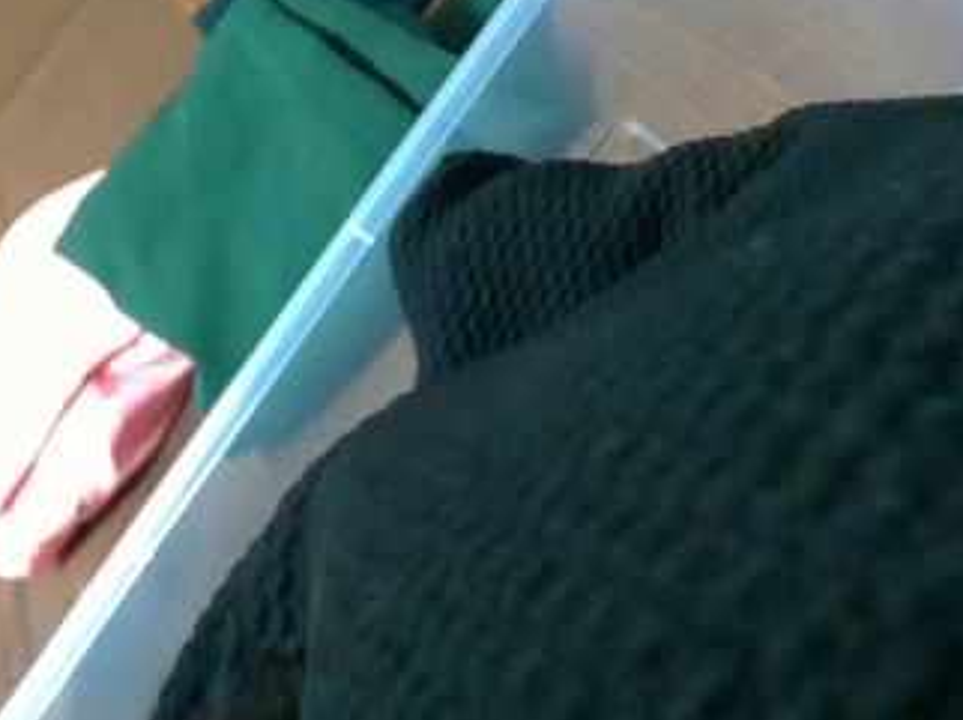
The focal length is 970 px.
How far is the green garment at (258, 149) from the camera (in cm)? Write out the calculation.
Real size ≈ 14.9 cm
Edges: (137, 319), (360, 8)
Apparent size = √((360 - 137)² + (319 - 8)²) = 383 px
Depth = focal length × real size / apparent size = 970 × 14.9 / 383 = 37.7 cm
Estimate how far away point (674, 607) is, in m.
0.063
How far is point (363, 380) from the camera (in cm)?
20.7
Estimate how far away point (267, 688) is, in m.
0.081
